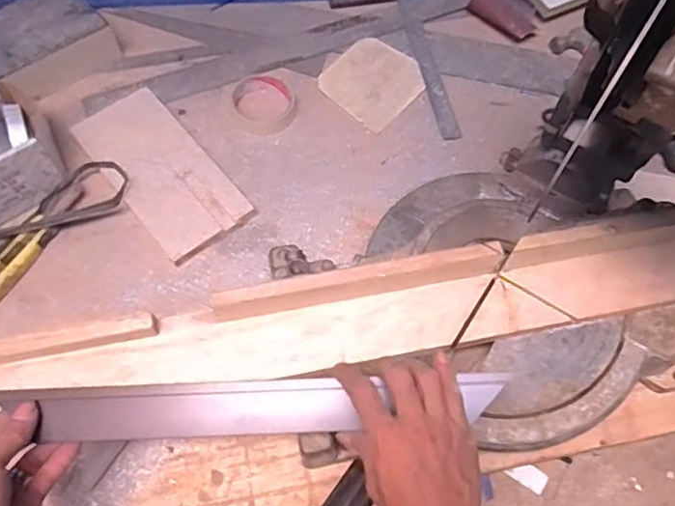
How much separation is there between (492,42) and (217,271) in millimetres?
527

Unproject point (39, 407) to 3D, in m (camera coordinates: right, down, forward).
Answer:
(-0.249, 0.130, 0.498)

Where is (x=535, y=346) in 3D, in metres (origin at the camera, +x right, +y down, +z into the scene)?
(0.200, 0.094, 0.582)

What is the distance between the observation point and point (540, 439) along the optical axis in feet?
1.78

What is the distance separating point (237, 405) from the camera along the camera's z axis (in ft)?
1.61

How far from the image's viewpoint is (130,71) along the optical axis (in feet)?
2.75

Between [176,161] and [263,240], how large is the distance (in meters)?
0.15

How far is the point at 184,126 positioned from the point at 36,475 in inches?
18.41

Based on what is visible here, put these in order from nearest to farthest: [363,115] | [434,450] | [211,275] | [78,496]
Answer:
[434,450]
[78,496]
[211,275]
[363,115]

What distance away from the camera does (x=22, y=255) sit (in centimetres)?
69.7

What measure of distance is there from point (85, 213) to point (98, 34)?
26.0 cm

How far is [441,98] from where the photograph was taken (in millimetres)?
822

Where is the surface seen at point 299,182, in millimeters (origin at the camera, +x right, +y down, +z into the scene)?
(-49, -93, 771)

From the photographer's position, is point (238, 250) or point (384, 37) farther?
point (384, 37)

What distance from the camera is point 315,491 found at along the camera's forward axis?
1.944 ft

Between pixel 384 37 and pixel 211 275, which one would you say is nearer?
pixel 211 275

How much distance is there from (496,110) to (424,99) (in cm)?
10.1

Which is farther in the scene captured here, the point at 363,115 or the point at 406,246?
the point at 363,115

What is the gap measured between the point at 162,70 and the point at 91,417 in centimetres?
51.9

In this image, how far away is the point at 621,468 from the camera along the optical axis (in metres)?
1.34

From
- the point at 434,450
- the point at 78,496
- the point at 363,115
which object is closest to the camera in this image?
the point at 434,450

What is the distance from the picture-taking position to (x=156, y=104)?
77.6 centimetres

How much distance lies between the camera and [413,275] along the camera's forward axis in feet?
1.85
